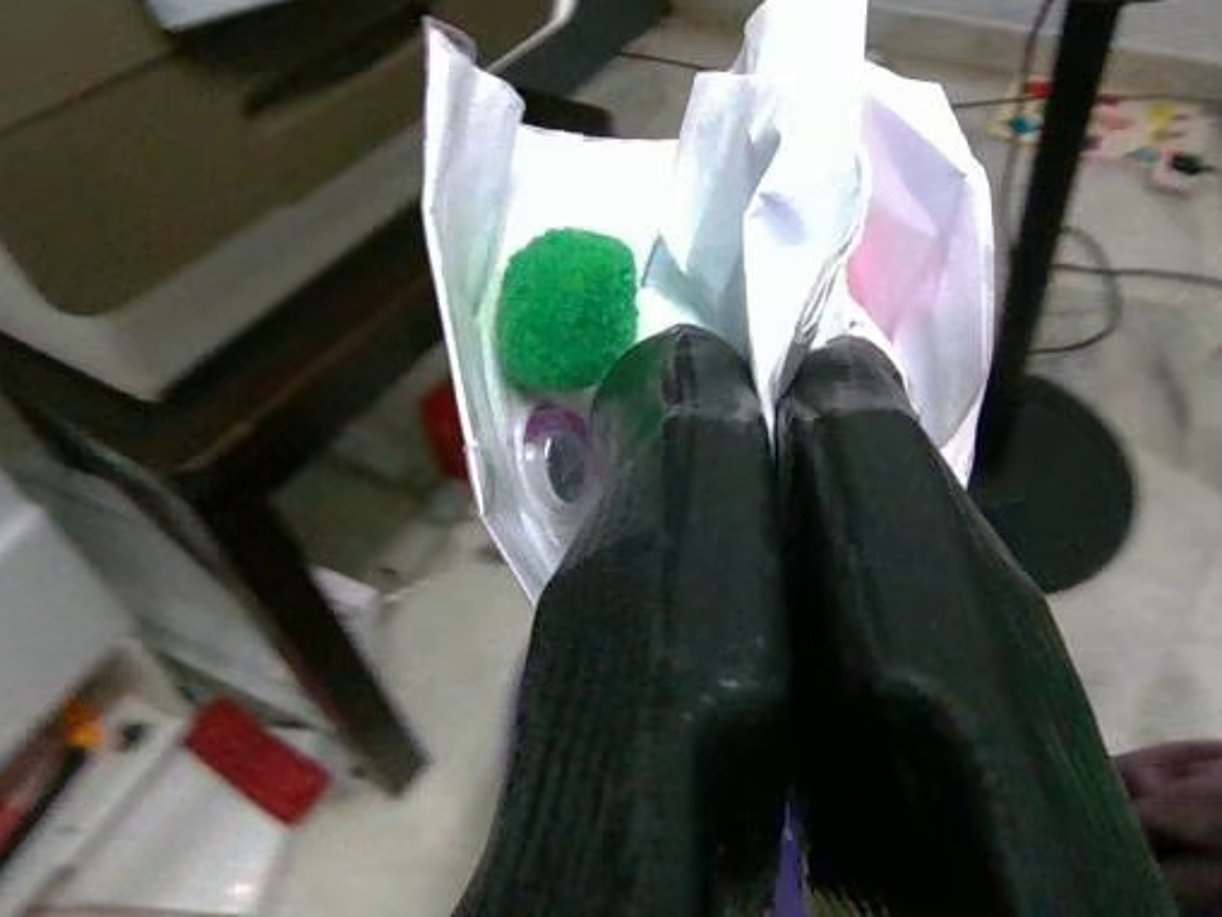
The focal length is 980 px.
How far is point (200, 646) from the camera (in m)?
0.840
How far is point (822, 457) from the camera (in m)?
0.072
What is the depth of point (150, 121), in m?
0.430
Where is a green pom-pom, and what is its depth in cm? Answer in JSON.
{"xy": [570, 286], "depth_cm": 11.7}
